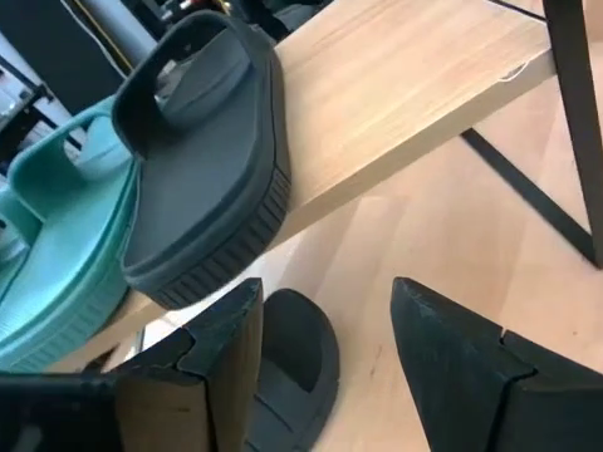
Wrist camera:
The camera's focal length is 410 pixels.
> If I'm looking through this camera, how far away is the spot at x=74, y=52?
I'd estimate 166.0 in.
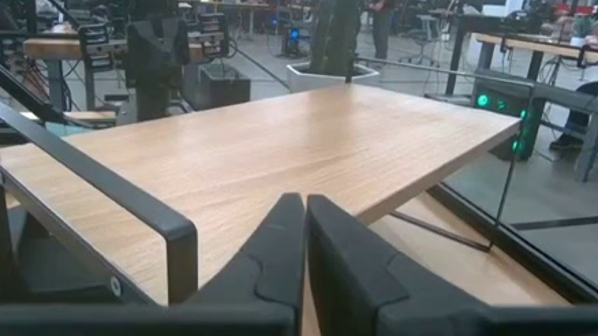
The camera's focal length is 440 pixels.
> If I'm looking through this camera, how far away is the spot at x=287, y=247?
I'd estimate 2.9 in.
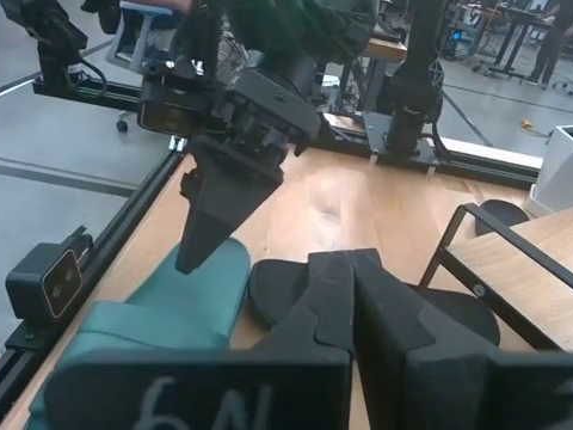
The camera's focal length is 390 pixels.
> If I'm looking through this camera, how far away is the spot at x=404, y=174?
I'd estimate 25.8 in.
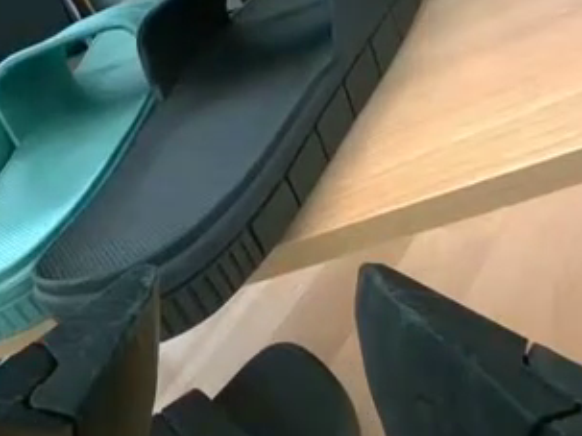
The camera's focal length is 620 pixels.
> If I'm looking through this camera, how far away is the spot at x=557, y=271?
I'd estimate 13.4 in.
